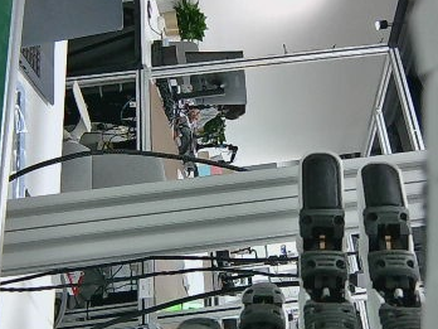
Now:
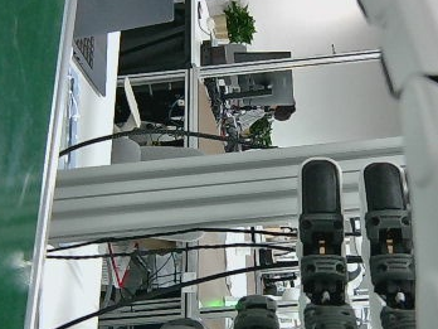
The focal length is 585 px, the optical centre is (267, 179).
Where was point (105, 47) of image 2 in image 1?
[52, 55]
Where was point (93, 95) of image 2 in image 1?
[41, 104]
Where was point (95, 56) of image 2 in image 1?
[41, 64]
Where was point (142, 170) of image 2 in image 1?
[98, 198]
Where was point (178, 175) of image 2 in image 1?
[135, 203]
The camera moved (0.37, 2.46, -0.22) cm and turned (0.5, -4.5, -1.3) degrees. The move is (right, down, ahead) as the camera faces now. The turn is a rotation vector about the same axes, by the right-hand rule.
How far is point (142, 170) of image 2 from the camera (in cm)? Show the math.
In image 1: (98, 198)
Lens distortion: small
With the camera's turn undone = (98, 198) rotated by (-0.5, 4.5, 1.3) degrees = (146, 199)
Parallax in y = 199 − 170 = 29 px
Pixels from centre = 199 − 179 = 20 px
Depth = (focal length × move down − pixels from centre × move ahead) ÷ parallax = (585 × 2.46 − 20 × (-0.22)) ÷ 29 = (1439.1 − (-4.4)) ÷ 29 = 1443.5 ÷ 29 = 49.8 cm
